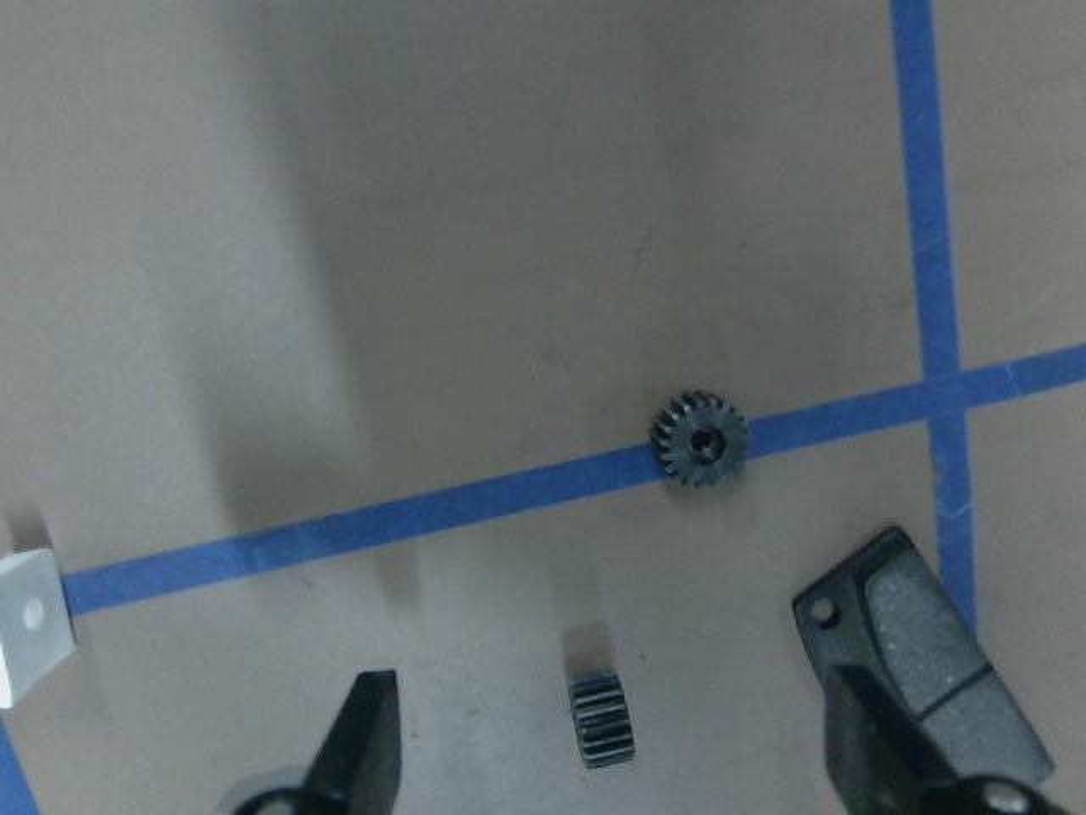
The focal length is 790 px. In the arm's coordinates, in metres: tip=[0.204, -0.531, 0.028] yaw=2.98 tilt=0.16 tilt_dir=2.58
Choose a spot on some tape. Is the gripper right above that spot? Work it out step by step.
Tape: at (577, 484)
Spot straight below the gripper: (576, 616)
Error right in the picture ≈ 0.000 m
Error up in the picture ≈ 0.035 m
Picture right, in the arm's axes = (cos(yaw), sin(yaw)) = (cos(2.98), sin(2.98)) = (-0.987, 0.161)
Picture up, in the arm's axes = (-sin(yaw), cos(yaw)) = (-0.161, -0.987)
Move = error right × picture right + error up × picture up = 0.000 × (-0.987, 0.161) + 0.035 × (-0.161, -0.987) = (-0.006, -0.035) m
Goal = tip + move = (0.204, -0.531) + (-0.006, -0.035) = (0.198, -0.566) m
Length of the move = √((-0.006)² + (-0.035)²) = 0.036 m
Lined up (within 0.02 m)? 0.036 ≥ 0.02, so no
